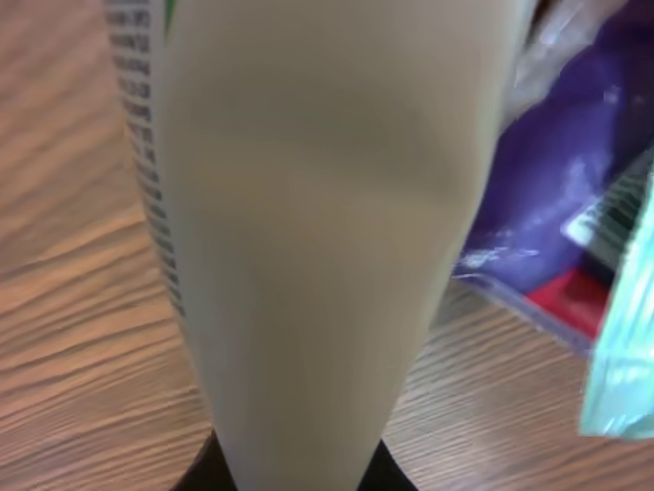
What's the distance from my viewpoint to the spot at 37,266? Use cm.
14.8 centimeters from the camera.

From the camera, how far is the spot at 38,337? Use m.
The depth is 0.159 meters.

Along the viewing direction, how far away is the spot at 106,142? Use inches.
It's 5.2 inches away.

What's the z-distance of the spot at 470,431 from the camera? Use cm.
18.2 centimeters, roughly.

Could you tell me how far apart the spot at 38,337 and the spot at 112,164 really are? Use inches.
I'd say 3.0 inches.

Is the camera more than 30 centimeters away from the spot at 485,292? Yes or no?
no

